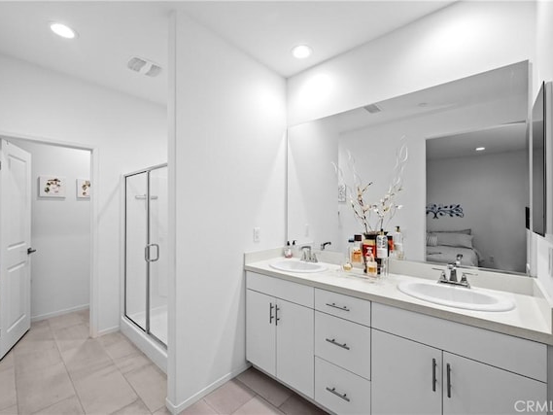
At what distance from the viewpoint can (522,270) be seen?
59.4 inches

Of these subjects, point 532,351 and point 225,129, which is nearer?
point 532,351

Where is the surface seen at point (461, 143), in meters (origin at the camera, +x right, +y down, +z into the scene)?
(1.19, -0.41, 1.74)

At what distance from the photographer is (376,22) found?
1919 millimetres

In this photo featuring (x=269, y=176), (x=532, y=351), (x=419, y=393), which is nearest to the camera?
(x=532, y=351)

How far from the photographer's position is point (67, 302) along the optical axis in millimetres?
3489

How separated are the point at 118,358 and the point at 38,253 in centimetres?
192

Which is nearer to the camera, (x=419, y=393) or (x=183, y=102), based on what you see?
(x=419, y=393)

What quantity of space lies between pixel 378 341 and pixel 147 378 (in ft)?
6.04

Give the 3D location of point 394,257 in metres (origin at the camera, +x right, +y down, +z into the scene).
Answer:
(0.85, 0.36, 1.96)

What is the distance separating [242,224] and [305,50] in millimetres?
1539

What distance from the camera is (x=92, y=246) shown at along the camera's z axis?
284 cm

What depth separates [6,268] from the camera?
8.14ft

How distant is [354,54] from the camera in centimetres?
220

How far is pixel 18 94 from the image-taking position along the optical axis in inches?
94.2

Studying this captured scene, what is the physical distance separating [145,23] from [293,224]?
1.97 meters

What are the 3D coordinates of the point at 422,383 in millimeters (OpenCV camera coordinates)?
(710, 858, 1316)

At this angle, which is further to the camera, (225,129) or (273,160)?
(273,160)

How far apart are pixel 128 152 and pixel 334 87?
7.86 feet

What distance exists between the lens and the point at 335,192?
233cm

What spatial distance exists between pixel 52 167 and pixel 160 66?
7.09ft

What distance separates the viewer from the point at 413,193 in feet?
6.27

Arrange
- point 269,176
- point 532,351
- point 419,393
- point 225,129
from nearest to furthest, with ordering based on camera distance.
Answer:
1. point 532,351
2. point 419,393
3. point 225,129
4. point 269,176
